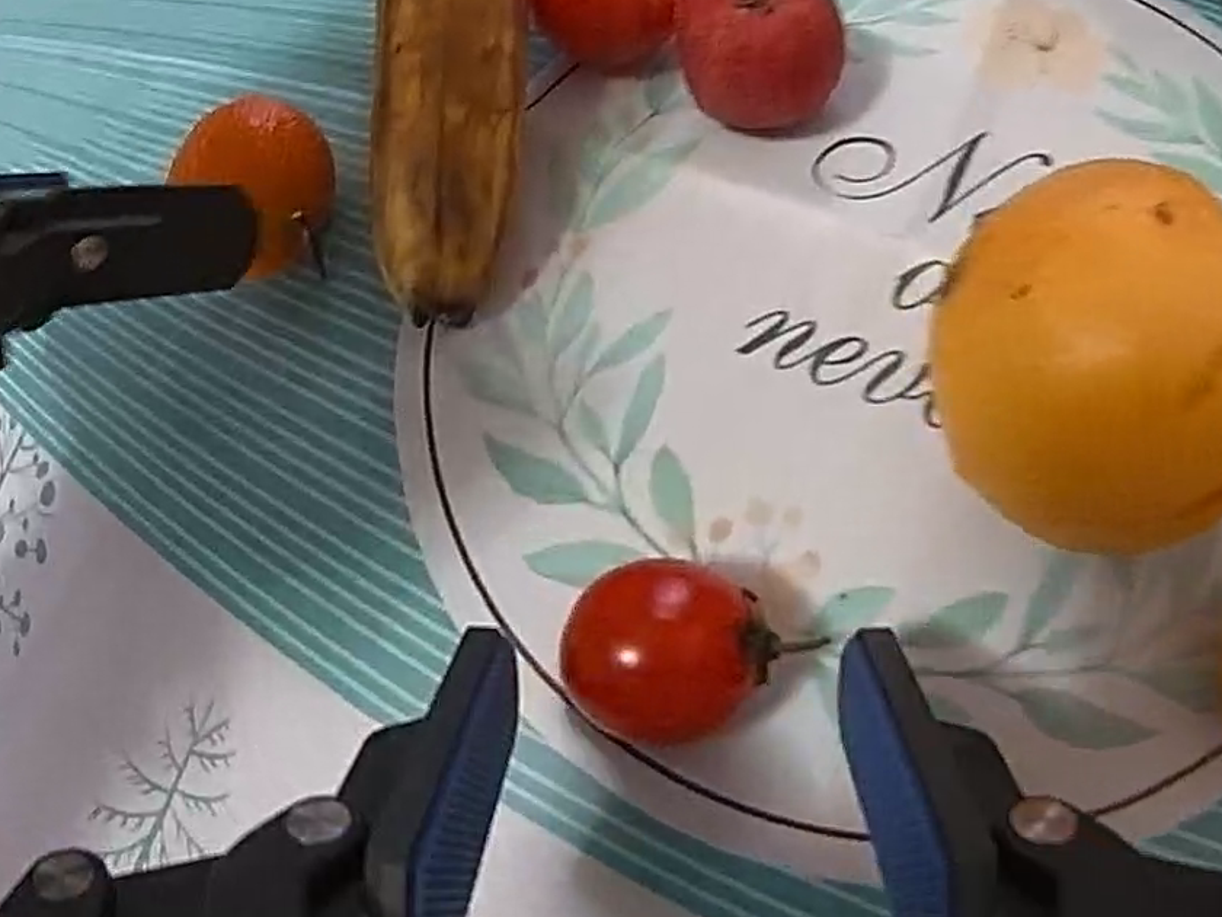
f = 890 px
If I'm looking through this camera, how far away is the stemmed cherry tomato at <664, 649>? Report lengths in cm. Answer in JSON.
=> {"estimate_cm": 11.7}
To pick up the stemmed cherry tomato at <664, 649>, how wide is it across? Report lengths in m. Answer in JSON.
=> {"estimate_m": 0.028}
